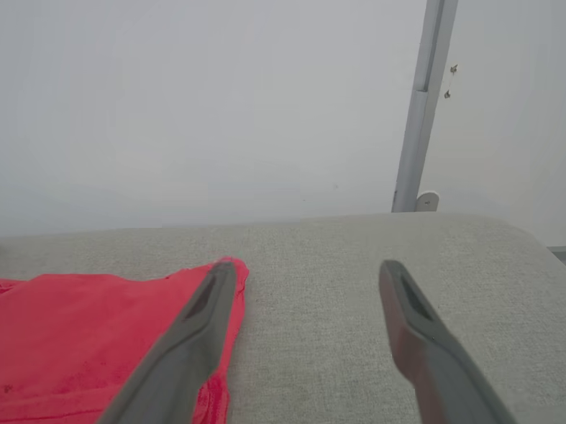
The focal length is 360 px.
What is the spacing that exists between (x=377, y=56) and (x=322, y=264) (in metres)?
0.300

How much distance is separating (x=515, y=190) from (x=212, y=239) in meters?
0.608

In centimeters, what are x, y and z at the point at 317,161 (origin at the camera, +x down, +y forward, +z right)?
(-7.8, 54.6, 5.4)

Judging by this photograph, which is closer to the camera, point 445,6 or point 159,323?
point 159,323

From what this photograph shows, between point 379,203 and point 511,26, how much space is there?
0.333 m

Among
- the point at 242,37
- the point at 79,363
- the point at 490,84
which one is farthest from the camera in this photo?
the point at 490,84

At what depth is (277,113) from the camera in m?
0.498

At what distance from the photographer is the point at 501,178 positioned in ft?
2.144

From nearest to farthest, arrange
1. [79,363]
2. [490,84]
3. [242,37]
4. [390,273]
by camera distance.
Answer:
[390,273]
[79,363]
[242,37]
[490,84]

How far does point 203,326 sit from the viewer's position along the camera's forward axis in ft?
0.271

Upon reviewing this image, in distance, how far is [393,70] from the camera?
477mm

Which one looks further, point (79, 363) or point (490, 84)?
point (490, 84)

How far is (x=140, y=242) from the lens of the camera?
388mm

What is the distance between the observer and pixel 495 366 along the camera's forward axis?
9.78 inches

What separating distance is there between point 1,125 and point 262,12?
37.4cm

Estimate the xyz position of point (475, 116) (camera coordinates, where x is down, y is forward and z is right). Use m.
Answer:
(-0.163, 0.583, 0.328)

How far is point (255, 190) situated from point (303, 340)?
0.327 metres

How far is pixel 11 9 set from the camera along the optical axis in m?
0.403

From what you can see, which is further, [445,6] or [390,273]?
[445,6]

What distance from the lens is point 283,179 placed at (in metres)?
0.557

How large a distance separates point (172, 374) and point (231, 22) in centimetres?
44.7

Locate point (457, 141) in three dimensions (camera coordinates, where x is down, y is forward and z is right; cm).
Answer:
(-12.5, 60.7, 30.7)

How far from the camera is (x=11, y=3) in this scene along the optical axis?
1.312ft
